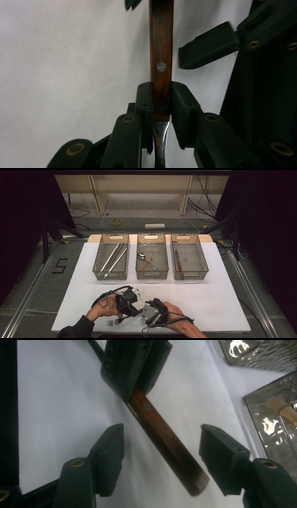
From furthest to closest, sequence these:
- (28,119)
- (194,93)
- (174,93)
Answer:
(194,93) → (28,119) → (174,93)

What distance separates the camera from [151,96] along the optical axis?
0.08 m

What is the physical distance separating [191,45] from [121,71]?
58 millimetres

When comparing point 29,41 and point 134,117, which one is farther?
point 29,41

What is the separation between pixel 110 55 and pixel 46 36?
0.05 metres

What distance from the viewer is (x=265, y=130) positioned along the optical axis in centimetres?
18.1

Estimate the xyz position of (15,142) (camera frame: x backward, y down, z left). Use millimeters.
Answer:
(-107, 42, 94)

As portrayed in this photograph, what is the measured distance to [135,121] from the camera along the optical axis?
65 mm

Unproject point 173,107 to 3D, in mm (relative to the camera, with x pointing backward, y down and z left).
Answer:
(-87, 14, -15)

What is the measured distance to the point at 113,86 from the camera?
0.12 metres

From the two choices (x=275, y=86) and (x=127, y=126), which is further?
(x=275, y=86)

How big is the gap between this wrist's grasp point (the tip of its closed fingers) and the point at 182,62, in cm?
2.8

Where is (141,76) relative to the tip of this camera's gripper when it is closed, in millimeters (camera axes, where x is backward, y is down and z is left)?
(-14, -13, 16)

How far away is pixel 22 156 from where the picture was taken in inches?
4.23

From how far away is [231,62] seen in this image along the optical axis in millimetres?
144

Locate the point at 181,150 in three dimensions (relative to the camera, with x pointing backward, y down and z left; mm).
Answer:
(-132, 58, -29)

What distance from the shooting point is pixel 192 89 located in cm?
13.5

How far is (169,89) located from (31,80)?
10.1cm

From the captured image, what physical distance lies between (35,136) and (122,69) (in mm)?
81

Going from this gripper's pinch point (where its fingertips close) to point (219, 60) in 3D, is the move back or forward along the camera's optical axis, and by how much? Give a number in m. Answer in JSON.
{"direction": "forward", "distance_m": 0.029}

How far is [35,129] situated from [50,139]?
1.3 cm

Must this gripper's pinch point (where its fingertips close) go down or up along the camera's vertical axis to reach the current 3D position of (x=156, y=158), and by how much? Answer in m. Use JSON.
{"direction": "down", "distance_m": 0.040}

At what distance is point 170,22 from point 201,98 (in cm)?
8.1

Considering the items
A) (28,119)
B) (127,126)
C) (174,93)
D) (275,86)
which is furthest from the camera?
(275,86)

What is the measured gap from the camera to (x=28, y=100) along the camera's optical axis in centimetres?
10.9

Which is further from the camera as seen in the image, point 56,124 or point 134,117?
point 56,124

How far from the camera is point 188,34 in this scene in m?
0.14
